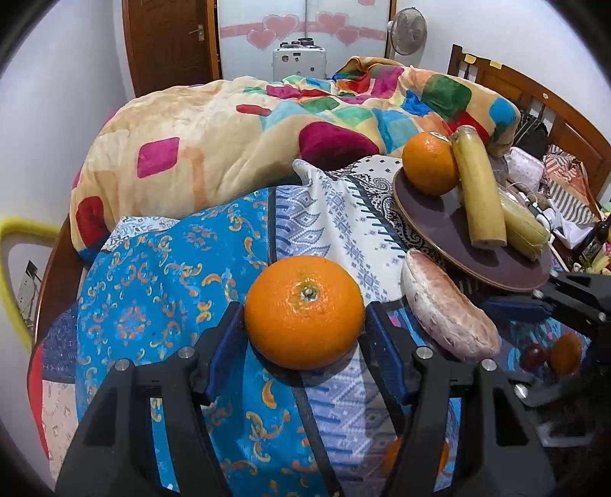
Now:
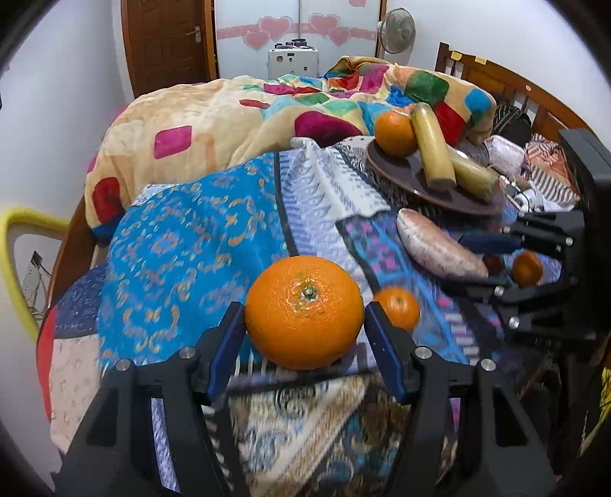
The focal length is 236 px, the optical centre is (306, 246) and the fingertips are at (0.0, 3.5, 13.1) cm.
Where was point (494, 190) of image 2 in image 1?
[544, 250]
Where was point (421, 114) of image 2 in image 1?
[468, 142]
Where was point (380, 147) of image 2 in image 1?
[411, 181]
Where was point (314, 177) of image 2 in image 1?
[322, 233]
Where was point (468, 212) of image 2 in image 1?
[516, 291]
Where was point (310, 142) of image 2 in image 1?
[318, 174]
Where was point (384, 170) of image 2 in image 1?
[417, 221]
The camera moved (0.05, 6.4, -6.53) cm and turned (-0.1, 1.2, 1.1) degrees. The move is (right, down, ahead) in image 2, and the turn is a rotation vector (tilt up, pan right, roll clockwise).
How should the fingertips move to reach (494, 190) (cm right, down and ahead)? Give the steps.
Match in image 1: (544, 250)
Lens distortion: too large to triangulate
Depth ~ 20.5 cm
Right of the camera ~ 22.2 cm
Down from the camera ~ -6.6 cm
Offset = (right, down, depth) - fingertips = (22.2, -6.6, 20.5) - (0.0, 3.5, 13.1) = (22.2, -10.1, 7.4) cm
Is that point where the fingertips would close? no
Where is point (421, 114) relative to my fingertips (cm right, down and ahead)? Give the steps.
Match in image 1: (468, 142)
Lens distortion: too large to triangulate
Depth ~ 23.0 cm
Right of the camera ~ 14.2 cm
Down from the camera ~ -16.2 cm
Offset = (right, down, depth) - fingertips = (14.2, -16.2, 23.0) - (0.0, 3.5, 13.1) = (14.2, -19.7, 9.9) cm
Is that point where the fingertips would close? no
